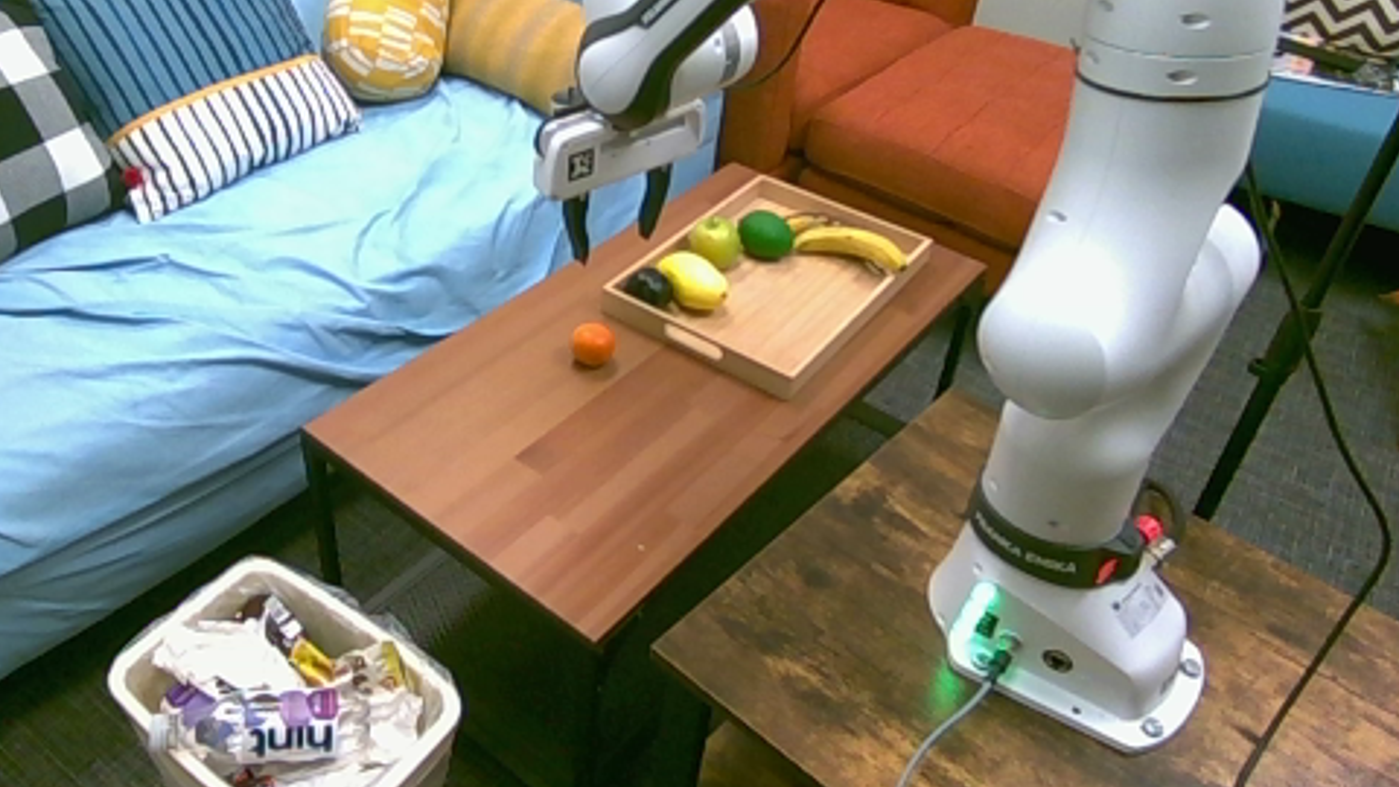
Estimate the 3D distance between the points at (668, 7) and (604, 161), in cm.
27.2
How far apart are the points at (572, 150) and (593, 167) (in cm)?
3.8
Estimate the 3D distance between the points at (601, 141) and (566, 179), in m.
0.052
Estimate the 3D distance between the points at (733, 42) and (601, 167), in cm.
20.8
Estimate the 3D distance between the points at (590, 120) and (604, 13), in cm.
11.7
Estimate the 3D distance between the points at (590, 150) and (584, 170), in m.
0.022
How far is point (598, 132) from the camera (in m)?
1.152
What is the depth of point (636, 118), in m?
0.997
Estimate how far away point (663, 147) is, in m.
1.215
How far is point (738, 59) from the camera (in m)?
1.041
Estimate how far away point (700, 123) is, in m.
1.222
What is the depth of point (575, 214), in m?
1.209
